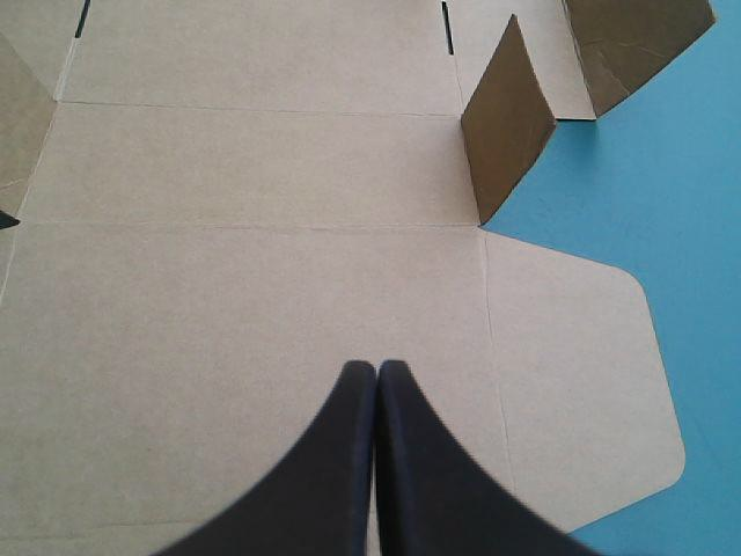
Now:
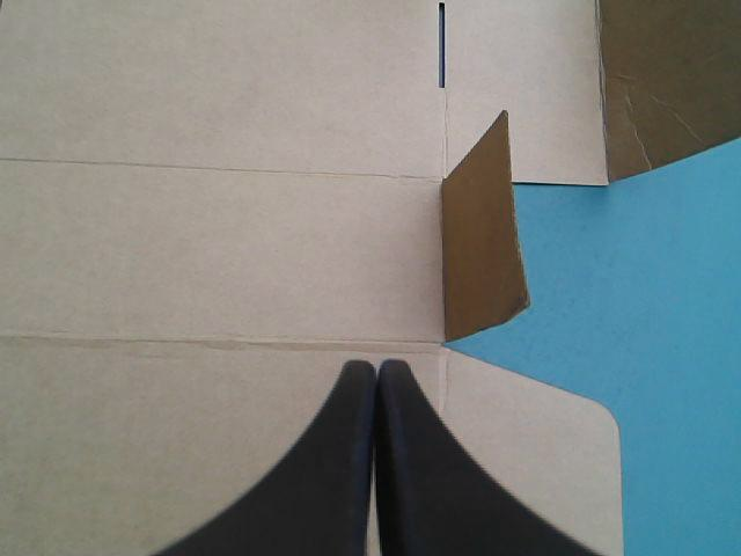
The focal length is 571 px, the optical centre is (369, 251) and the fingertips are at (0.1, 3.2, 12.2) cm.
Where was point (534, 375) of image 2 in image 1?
[562, 250]
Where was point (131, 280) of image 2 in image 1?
[204, 186]
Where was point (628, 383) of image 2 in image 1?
[643, 260]
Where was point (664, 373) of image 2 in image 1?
[672, 251]
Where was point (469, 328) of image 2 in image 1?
[500, 193]
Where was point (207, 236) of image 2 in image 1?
[268, 156]
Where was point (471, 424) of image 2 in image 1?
[513, 288]
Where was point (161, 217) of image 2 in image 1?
[227, 143]
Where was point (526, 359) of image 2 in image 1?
[552, 243]
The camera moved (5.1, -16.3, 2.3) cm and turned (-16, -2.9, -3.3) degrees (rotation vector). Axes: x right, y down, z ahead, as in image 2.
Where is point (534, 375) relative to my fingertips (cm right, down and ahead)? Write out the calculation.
Same point in image 1: (562, 250)
Lens distortion: small
Without the rotation = (562, 250) rotated by (16, 2.9, 3.3) degrees = (608, 98)
Disparity in y = 98 − 375 = -277 px
Pixels from centre = 98 − 251 = -153 px
Depth = (focal length × move down − pixels from centre × move ahead) ÷ disparity = (571 × (-16.3) − (-153) × 2.3) ÷ (-277) = (-9307.3 − (-351.9)) ÷ (-277) = -8955.4 ÷ (-277) = 32.3 cm
Right of the camera = (x − centre x) × depth ÷ focal length = (534 − 369) × 32.3 ÷ 571 = 9.3 cm
Down from the camera = (y − centre y) × depth ÷ focal length = (375 − 251) × 32.3 ÷ 571 = 7.0 cm
From the fingertips = (right, down, depth) − fingertips = (9.3, 7.0, 32.3) − (0.1, 3.2, 12.2) = (9.2, 3.8, 20.1) cm
Between the fingers? no
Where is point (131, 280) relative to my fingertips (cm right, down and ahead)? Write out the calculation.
Same point in image 1: (204, 186)
Lens distortion: small
Without the rotation = (204, 186) rotated by (16, 2.9, 3.3) degrees = (233, 7)
Disparity in y = 7 − 280 = -273 px
Pixels from centre = 7 − 251 = -244 px
Depth = (focal length × move down − pixels from centre × move ahead) ÷ disparity = (571 × (-16.3) − (-244) × 2.3) ÷ (-273) = (-9307.3 − (-561.2)) ÷ (-273) = -8746.1 ÷ (-273) = 32.0 cm
Right of the camera = (x − centre x) × depth ÷ focal length = (131 − 369) × 32.0 ÷ 571 = -13.3 cm
Down from the camera = (y − centre y) × depth ÷ focal length = (280 − 251) × 32.0 ÷ 571 = 1.6 cm
From the fingertips = (right, down, depth) − fingertips = (-13.3, 1.6, 32.0) − (0.1, 3.2, 12.2) = (-13.4, -1.6, 19.8) cm
Between the fingers? no
